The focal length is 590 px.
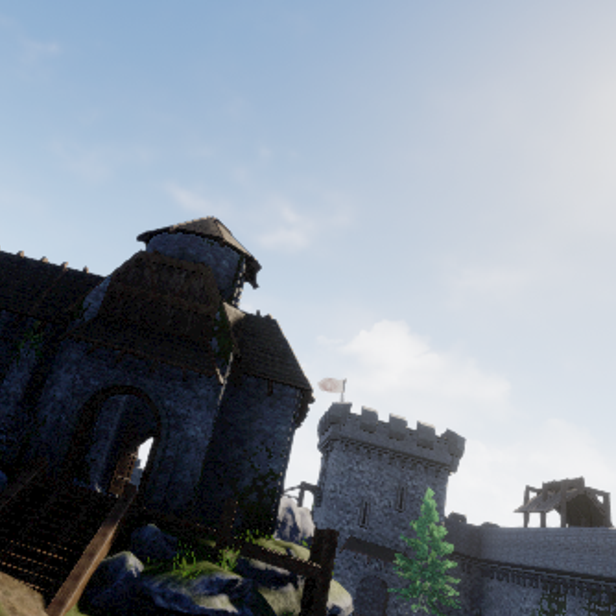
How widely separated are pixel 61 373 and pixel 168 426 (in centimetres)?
452

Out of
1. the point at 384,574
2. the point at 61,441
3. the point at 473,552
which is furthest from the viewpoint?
the point at 473,552

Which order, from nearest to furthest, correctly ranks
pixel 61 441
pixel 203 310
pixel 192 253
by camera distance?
pixel 61 441
pixel 203 310
pixel 192 253

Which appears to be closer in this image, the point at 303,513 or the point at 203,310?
the point at 203,310

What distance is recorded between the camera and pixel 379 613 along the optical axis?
198ft

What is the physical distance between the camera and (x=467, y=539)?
58122 millimetres

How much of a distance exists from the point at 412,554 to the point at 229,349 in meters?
39.1

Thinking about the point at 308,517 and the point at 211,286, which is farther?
the point at 308,517

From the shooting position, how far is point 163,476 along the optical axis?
2063 cm

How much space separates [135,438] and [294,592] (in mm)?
13756

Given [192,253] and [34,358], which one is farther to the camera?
[192,253]

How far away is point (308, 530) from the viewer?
104 feet

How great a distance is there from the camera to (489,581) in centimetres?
5564

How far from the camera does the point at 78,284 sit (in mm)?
26513

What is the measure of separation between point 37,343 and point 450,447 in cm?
4204

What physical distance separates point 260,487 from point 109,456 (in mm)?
11185

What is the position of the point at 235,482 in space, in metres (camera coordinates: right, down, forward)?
(-3.05, 6.66, 23.77)

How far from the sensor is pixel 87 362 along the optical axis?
2151cm

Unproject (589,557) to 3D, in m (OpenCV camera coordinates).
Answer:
(15.96, 14.42, 40.84)

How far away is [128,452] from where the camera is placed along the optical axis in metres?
30.9

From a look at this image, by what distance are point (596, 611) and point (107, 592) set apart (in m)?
34.6

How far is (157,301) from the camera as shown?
22.6m

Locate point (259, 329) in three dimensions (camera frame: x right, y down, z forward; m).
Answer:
(-2.40, 0.89, 26.93)
